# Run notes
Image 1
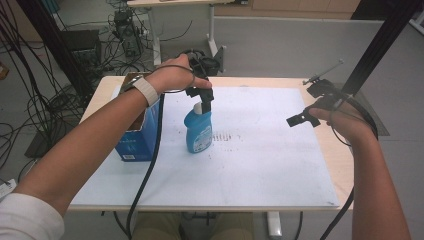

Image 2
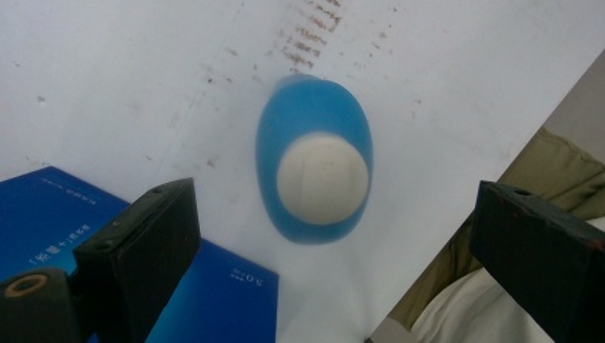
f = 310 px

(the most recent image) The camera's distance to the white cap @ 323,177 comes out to 10.0 cm.
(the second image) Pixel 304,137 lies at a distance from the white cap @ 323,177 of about 1.8 cm.
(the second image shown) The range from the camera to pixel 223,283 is 28.1 cm.
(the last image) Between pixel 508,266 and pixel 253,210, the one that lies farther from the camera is pixel 253,210.
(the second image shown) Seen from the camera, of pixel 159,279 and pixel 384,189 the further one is pixel 384,189.
